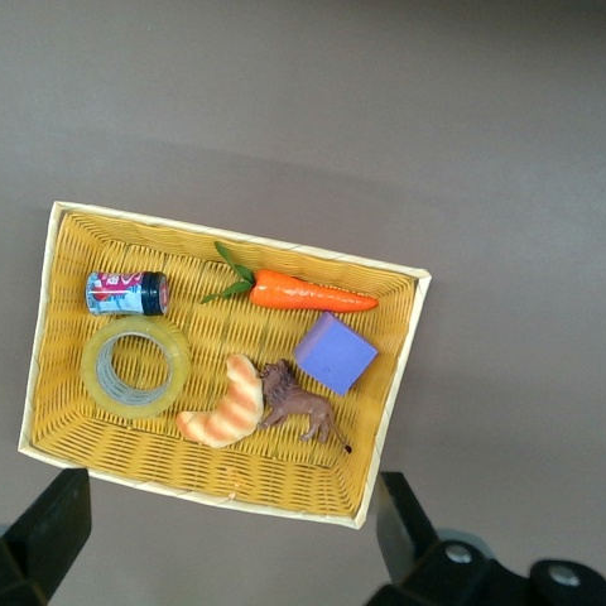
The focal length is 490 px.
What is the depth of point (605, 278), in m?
0.559
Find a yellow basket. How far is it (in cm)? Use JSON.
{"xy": [277, 474], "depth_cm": 56.8}
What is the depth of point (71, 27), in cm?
52.9
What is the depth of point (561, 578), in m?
0.094
